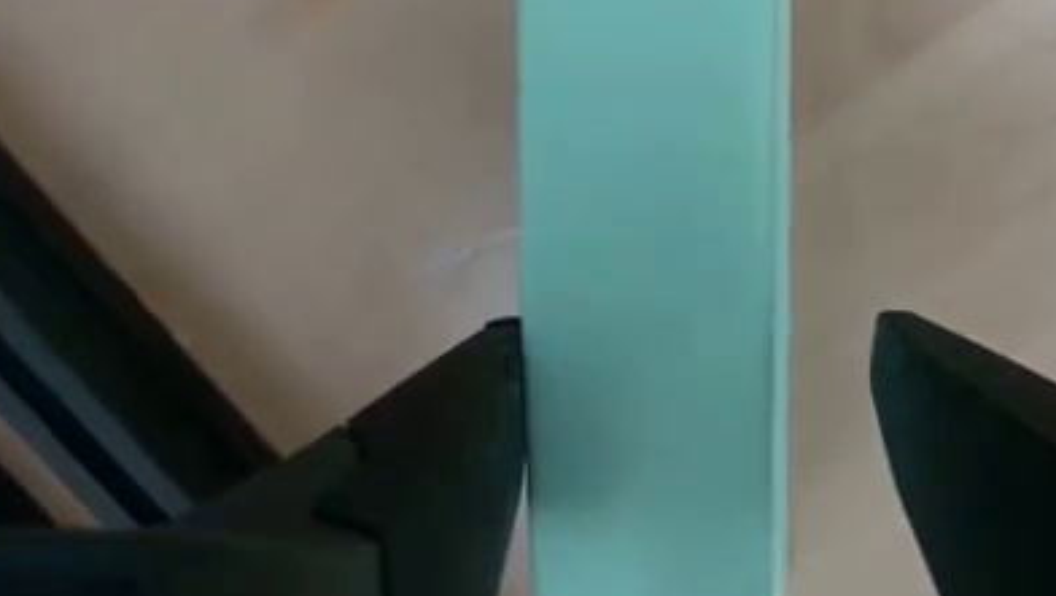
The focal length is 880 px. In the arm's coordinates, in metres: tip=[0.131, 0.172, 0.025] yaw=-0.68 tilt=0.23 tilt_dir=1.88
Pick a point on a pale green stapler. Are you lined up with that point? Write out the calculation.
Pale green stapler: pixel (653, 222)
Going straight down, the gripper lands at: (699, 348)
Error right in the image ~ -0.005 m
Error up in the image ~ 0.019 m
Image right, in the arm's axes = (cos(yaw), sin(yaw)) = (cos(-0.68), sin(-0.68)) = (0.778, -0.629)
Image up, in the arm's axes = (-sin(yaw), cos(yaw)) = (0.629, 0.778)
Move = error right * image right + error up * image up = -0.005 * (0.778, -0.629) + 0.019 * (0.629, 0.778) = (0.008, 0.018) m
Target = tip + move = (0.131, 0.172) + (0.008, 0.018) = (0.139, 0.190) m
Length of the move = sqrt(0.008**2 + 0.018**2) = 0.01970 m
Lined up (within 0.02 m)? 0.01970 < 0.02, so yes
